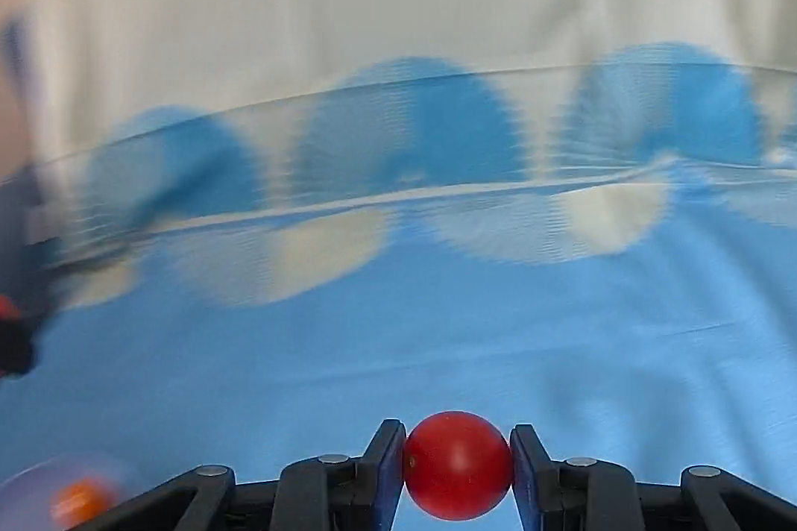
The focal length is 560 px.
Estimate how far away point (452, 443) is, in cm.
12.8
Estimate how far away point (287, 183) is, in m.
0.60
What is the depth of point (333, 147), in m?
0.59
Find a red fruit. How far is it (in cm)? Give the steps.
Position in the image: (455, 456)
Edge pixels: (458, 411), (458, 520)
Span in pixels = 520 - 411 = 109 px
Real span ≈ 2.7 cm
Depth = focal length · real span / span in pixels = 560 · 2.7 / 109 = 13.9 cm
